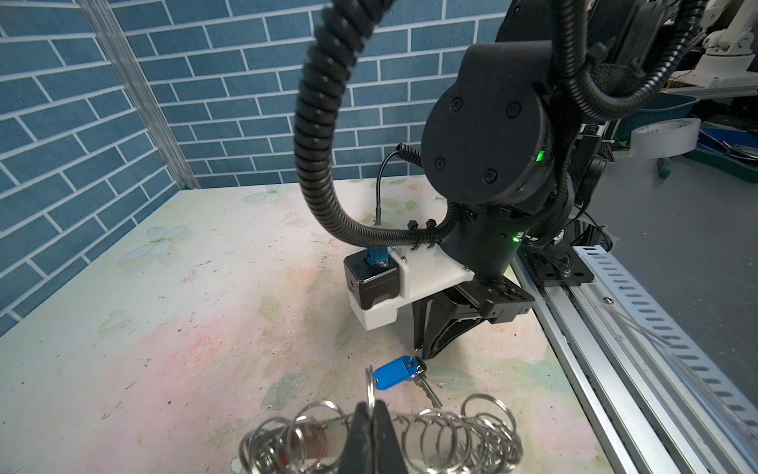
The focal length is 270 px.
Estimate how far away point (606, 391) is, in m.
0.25
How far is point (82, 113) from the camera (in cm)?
49.5
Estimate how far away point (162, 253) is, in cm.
47.7
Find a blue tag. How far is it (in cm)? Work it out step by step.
Location: (398, 371)
Edge pixels: (375, 381), (416, 363)
Apparent size = sqrt((416 - 375)^2 + (381 - 363)^2) = 45 px
True size ≈ 4.2 cm
Depth = focal length * true size / apparent size = 270 * 4.2 / 45 = 25.2 cm
